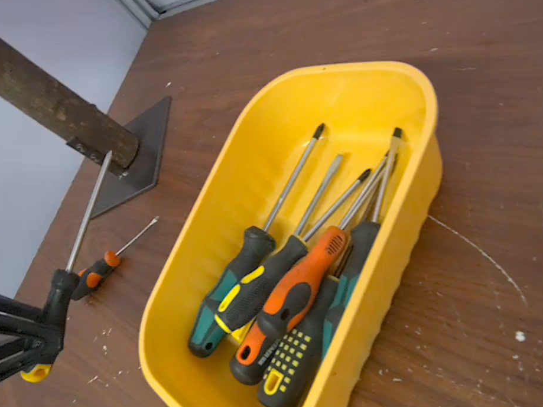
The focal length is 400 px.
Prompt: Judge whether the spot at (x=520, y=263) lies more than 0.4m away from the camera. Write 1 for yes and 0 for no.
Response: 0

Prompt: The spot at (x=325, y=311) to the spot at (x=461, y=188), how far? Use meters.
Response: 0.119m

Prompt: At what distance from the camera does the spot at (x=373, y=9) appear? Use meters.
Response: 0.425m

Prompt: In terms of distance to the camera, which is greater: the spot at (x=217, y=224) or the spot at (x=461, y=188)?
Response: the spot at (x=217, y=224)

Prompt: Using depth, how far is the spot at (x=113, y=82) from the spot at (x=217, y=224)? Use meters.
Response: 0.534m

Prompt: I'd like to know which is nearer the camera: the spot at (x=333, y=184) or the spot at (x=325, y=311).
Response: the spot at (x=325, y=311)

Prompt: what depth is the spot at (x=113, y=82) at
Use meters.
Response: 0.749m

